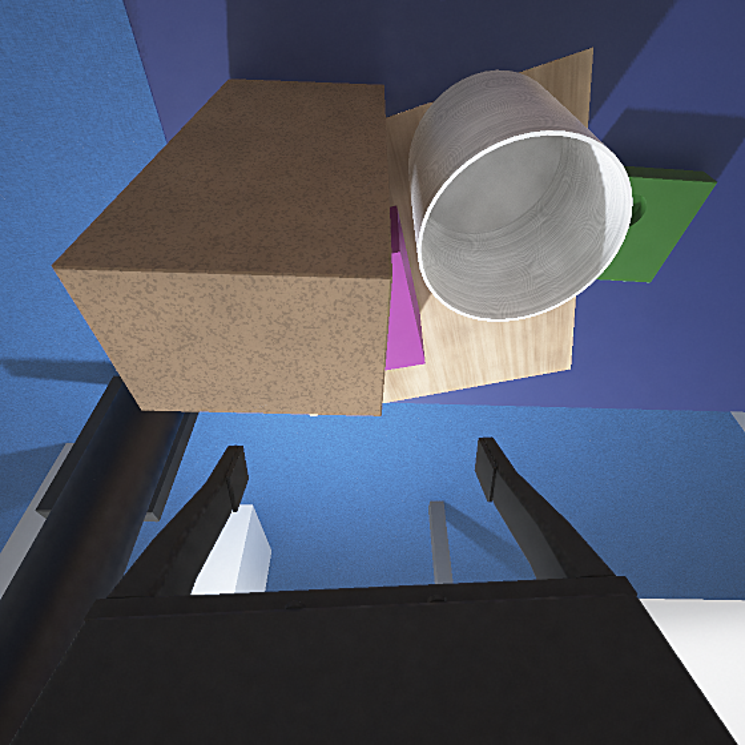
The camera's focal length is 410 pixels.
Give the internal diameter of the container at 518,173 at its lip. 121 millimeters
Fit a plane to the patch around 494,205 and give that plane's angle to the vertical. 90°
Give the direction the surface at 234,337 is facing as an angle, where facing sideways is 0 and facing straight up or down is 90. 90°
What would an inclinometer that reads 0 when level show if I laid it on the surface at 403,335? 0°
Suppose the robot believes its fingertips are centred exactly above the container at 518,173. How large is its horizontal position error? 95 millimeters
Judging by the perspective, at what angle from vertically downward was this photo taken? 47°
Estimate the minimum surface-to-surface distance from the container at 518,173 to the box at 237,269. 22 millimeters
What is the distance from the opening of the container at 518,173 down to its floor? 123 millimeters
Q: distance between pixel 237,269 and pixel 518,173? 293 millimeters
